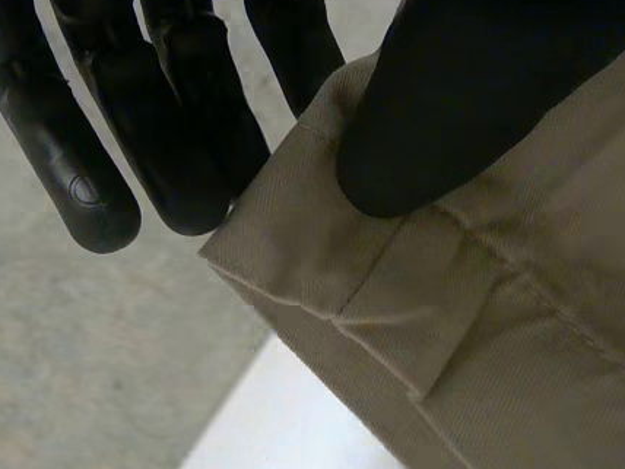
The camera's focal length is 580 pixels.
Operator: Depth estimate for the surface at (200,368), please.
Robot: 58.2 cm
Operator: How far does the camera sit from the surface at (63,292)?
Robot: 53.7 cm
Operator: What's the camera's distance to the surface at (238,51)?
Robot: 61.2 cm
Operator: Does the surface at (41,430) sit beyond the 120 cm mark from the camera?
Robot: no
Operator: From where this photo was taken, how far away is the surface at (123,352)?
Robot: 55.5 cm
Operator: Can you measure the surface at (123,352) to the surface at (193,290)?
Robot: 9.4 cm
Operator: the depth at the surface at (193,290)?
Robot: 58.3 cm
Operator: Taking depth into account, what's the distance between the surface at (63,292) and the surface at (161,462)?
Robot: 19.7 cm
